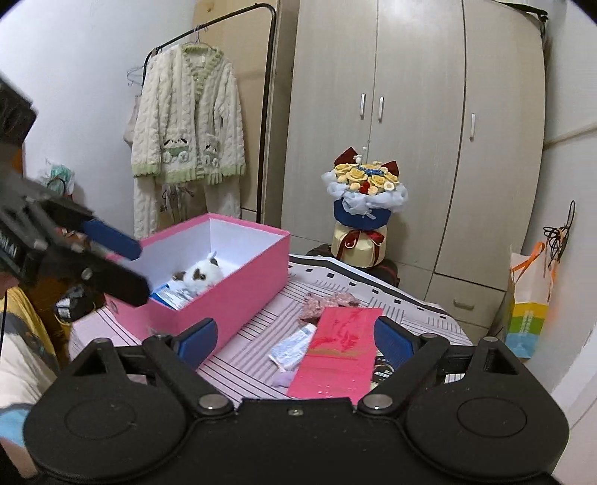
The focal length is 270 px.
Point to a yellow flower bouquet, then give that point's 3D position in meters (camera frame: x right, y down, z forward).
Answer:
(364, 202), at (0.206, -0.166, 0.790)

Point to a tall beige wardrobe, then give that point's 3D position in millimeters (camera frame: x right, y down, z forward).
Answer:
[410,130], at (425, -471, 885)

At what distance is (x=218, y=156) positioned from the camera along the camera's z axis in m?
1.238

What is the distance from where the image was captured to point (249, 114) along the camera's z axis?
4.089 ft

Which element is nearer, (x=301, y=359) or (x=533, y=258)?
(x=301, y=359)

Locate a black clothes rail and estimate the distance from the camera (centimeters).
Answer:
(265, 111), 87.6 centimeters

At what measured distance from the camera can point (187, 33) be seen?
962 millimetres

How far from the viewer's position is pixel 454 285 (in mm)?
1001

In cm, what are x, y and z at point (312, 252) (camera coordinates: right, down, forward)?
(6.8, -2.5, 107.9)

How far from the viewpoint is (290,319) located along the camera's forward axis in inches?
18.20

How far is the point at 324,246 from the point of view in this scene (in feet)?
3.707

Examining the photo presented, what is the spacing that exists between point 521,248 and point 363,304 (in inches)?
32.03

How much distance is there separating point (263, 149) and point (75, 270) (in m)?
0.920

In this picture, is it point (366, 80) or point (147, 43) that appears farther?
point (147, 43)

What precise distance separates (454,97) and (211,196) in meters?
1.213

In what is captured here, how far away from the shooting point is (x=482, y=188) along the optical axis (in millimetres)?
829

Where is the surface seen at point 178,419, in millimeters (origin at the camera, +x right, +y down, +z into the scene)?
(-24, 34, 47)

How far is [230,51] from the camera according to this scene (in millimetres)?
1162

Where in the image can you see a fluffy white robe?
(188, 123)

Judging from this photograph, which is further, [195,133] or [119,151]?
[119,151]

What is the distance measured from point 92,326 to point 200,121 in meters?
1.006
